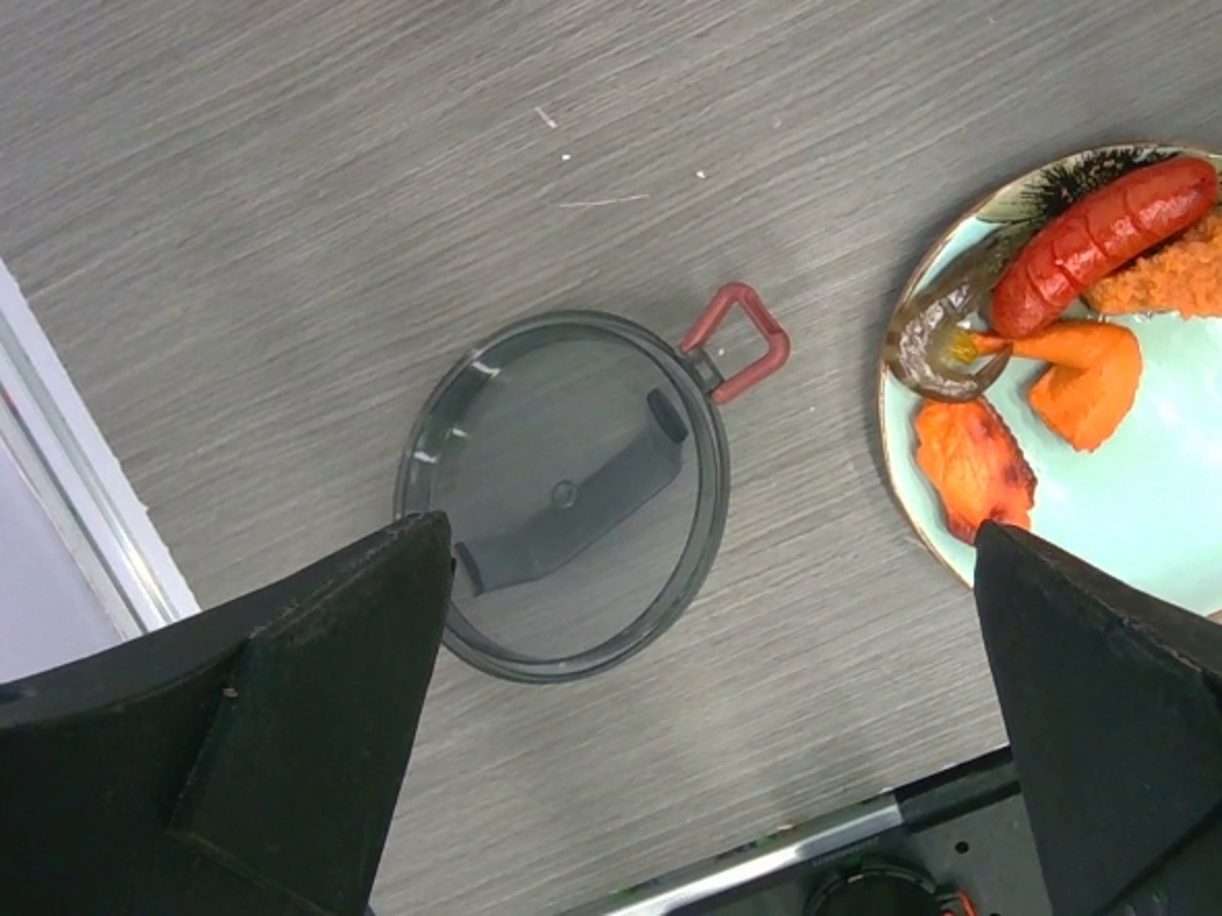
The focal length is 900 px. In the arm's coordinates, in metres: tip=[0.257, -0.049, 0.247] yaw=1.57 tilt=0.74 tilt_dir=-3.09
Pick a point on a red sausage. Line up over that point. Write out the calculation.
Red sausage: pixel (1161, 197)
Spot straight below the gripper: (745, 392)
Error right in the image ≈ 0.150 m
Error up in the image ≈ 0.077 m
Image right, in the arm's axes = (cos(yaw), sin(yaw)) = (cos(1.57), sin(1.57)) = (0.001, 1.000)
Image up, in the arm's axes = (-sin(yaw), cos(yaw)) = (-1.000, 0.001)
Move = error right · image right + error up · image up = 0.150 · (0.001, 1.000) + 0.077 · (-1.000, 0.001) = (-0.077, 0.150) m
Goal = tip + move = (0.257, -0.049) + (-0.077, 0.150) = (0.180, 0.101) m
Distance to move = √((-0.077)² + 0.150²) = 0.169 m
Lined up already (within 0.02 m)? 0.169 ≥ 0.02, so no
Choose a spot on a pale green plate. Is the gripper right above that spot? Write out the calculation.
Pale green plate: pixel (1216, 491)
Spot straight below the gripper: (745, 392)
Error right in the image ≈ 0.198 m
Error up in the image ≈ -0.039 m
Image right, in the arm's axes = (cos(yaw), sin(yaw)) = (cos(1.57), sin(1.57)) = (0.001, 1.000)
Image up, in the arm's axes = (-sin(yaw), cos(yaw)) = (-1.000, 0.001)
Move = error right · image right + error up · image up = 0.198 · (0.001, 1.000) + (-0.039) · (-1.000, 0.001) = (0.039, 0.198) m
Goal = tip + move = (0.257, -0.049) + (0.039, 0.198) = (0.296, 0.149) m
Distance to move = √(0.039² + 0.198²) = 0.202 m
Lined up (within 0.02 m)? 0.202 ≥ 0.02, so no
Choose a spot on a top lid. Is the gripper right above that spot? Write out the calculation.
Top lid: pixel (563, 460)
Spot straight below the gripper: (745, 392)
Error right in the image ≈ -0.079 m
Error up in the image ≈ -0.030 m
Image right, in the arm's axes = (cos(yaw), sin(yaw)) = (cos(1.57), sin(1.57)) = (0.001, 1.000)
Image up, in the arm's axes = (-sin(yaw), cos(yaw)) = (-1.000, 0.001)
Move = error right · image right + error up · image up = -0.079 · (0.001, 1.000) + (-0.030) · (-1.000, 0.001) = (0.030, -0.079) m
Goal = tip + move = (0.257, -0.049) + (0.030, -0.079) = (0.287, -0.128) m
Distance to move = √(0.030² + (-0.079)²) = 0.085 m
Lined up (within 0.02 m)? 0.085 ≥ 0.02, so no
